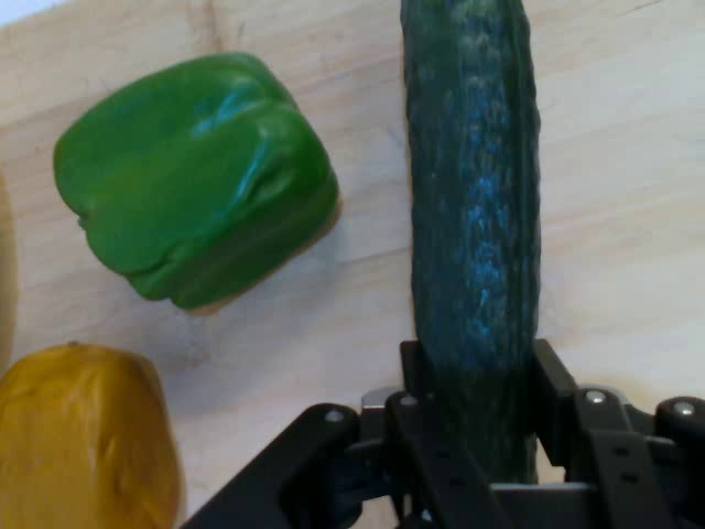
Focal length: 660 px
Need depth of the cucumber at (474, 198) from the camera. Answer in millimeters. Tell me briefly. The cucumber at (474, 198) appears at a camera distance of 161 mm.
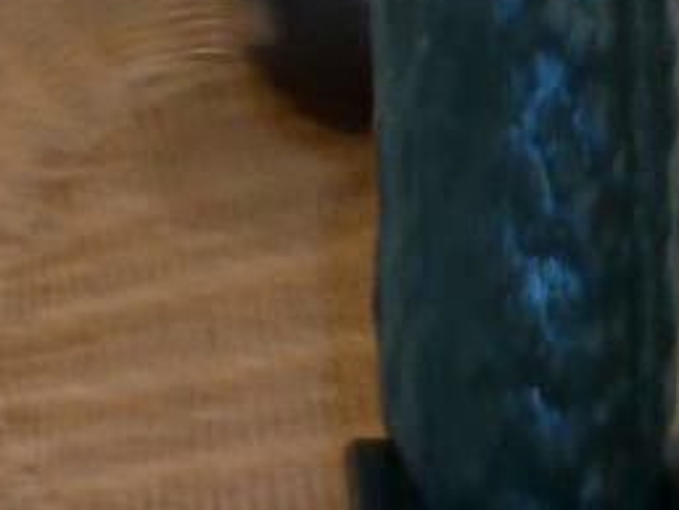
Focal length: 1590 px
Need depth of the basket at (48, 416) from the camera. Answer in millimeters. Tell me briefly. The basket at (48, 416) appears at a camera distance of 483 mm.
